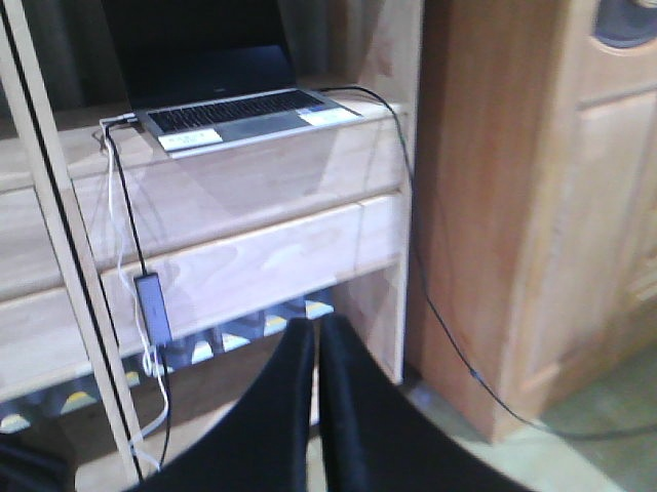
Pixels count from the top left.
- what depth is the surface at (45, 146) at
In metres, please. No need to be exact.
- Close to 0.64m.
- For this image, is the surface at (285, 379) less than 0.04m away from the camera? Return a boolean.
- false
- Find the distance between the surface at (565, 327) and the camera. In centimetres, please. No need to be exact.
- The surface at (565, 327) sits about 111cm away.
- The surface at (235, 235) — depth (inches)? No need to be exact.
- The depth is 33in.
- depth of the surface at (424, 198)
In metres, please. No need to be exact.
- I'd say 1.12m.
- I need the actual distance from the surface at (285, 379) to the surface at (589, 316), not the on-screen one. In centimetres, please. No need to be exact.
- The distance is about 125cm.
